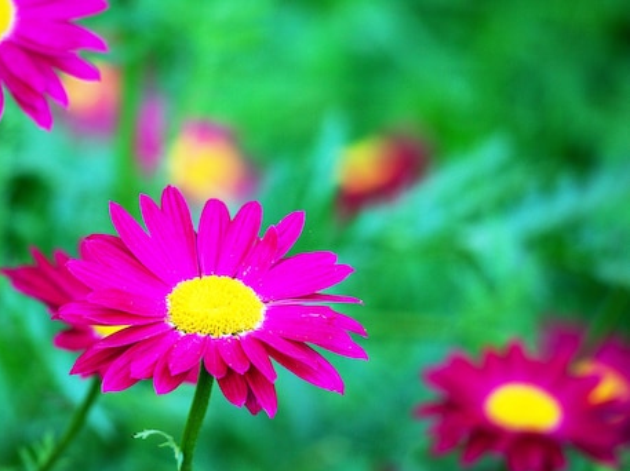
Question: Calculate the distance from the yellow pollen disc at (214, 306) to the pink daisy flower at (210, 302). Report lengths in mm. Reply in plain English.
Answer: From the yellow pollen disc at (214, 306) to the pink daisy flower at (210, 302) it is 2 mm.

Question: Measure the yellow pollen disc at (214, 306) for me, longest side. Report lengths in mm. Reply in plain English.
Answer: The length of the yellow pollen disc at (214, 306) is about 21 mm.

